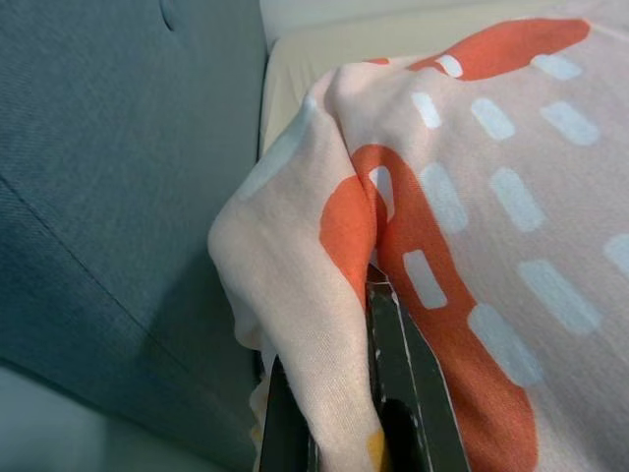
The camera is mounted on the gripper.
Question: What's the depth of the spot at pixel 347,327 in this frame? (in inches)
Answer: around 2.9 inches

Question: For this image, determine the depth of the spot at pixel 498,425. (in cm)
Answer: around 7.8 centimeters

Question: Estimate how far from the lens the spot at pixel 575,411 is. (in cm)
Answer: around 7.9 centimeters

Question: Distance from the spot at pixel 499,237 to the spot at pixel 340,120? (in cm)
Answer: around 5.8 centimeters

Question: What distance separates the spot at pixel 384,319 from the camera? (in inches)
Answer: around 3.0 inches

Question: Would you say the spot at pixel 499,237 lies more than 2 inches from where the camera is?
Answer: yes

